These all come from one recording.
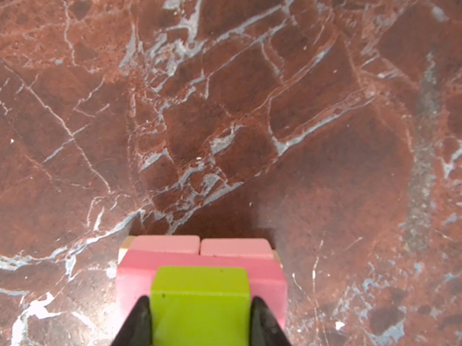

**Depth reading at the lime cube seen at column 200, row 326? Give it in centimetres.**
8.5 cm

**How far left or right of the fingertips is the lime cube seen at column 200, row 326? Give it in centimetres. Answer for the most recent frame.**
right: 0.2 cm

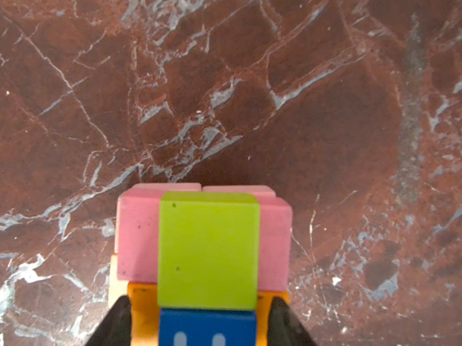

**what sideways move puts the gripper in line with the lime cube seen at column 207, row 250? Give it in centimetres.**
right: 0.4 cm

